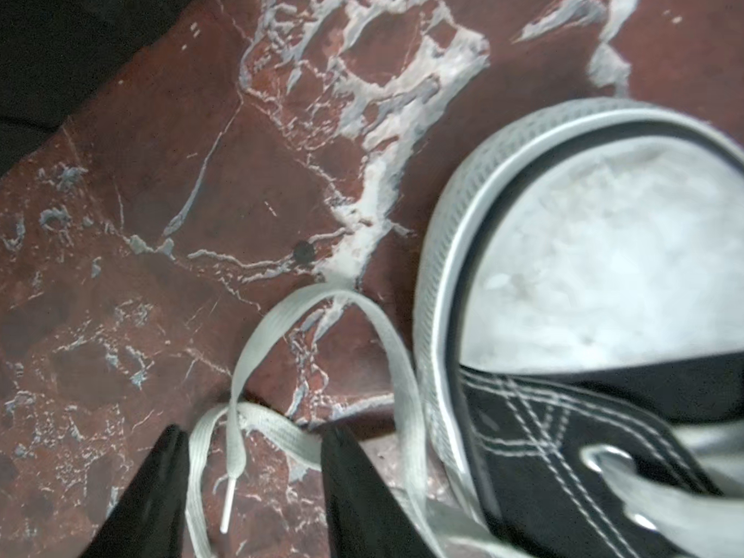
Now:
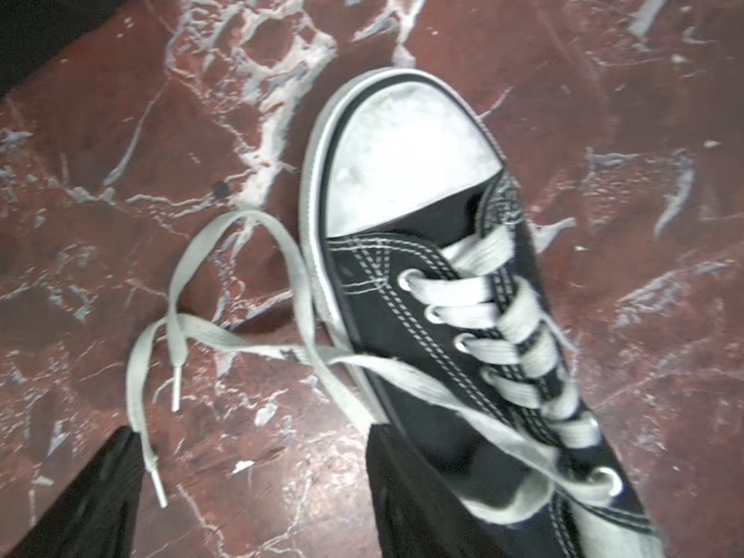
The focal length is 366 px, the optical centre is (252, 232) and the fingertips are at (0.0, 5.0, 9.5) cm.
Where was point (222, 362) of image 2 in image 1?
[296, 467]
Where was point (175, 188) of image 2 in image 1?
[246, 245]
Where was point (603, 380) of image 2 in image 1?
out of view
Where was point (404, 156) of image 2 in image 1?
[625, 272]
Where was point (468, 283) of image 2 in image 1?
[737, 510]
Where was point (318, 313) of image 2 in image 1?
[434, 453]
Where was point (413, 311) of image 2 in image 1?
[601, 500]
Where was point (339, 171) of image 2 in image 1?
[493, 276]
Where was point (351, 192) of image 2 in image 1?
[511, 313]
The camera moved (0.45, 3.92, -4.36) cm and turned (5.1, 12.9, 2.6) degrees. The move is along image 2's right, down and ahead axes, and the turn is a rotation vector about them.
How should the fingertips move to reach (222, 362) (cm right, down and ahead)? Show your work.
Match in image 1: (296, 467)
Lens distortion: small
Without the rotation = (296, 467) rotated by (-5.1, -12.9, -2.6) degrees = (225, 514)
Parallax in y = 514 - 362 = 152 px
Pixels from centre = 514 - 232 = 282 px
Depth = (focal length * move down - pixels from centre * move ahead) / parallax = (366 * 3.92 - 282 * (-4.36)) / 152 = (1434.72 - (-1229.52)) / 152 = 2664.24 / 152 = 17.5 cm
Right of the camera ≈ -1.4 cm
Down from the camera ≈ 5.8 cm
Offset = (right, down, depth) - fingertips = (-1.4, 5.8, 17.5) - (0.0, 5.0, 9.5) = (-1.4, 0.8, 8.0) cm
Between the fingers? no
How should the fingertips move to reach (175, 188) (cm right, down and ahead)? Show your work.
Match in image 1: (246, 245)
Lens distortion: small
Without the rotation = (246, 245) rotated by (-5.1, -12.9, -2.6) degrees = (163, 281)
Parallax in y = 281 - 188 = 93 px
Pixels from centre = 281 - 232 = 49 px
Depth = (focal length * move down - pixels from centre * move ahead) / parallax = (366 * 3.92 - 49 * (-4.36)) / 93 = (1434.72 - (-213.64)) / 93 = 1648.36 / 93 = 17.7 cm
Right of the camera = (x - centre x) * depth / focal length = (175 - 252) * 17.7 / 366 = -3.7 cm
Down from the camera = (y - centre y) * depth / focal length = (188 - 232) * 17.7 / 366 = -2.1 cm
Offset = (right, down, depth) - fingertips = (-3.7, -2.1, 17.7) - (0.0, 5.0, 9.5) = (-3.7, -7.1, 8.2) cm
Between the fingers? no
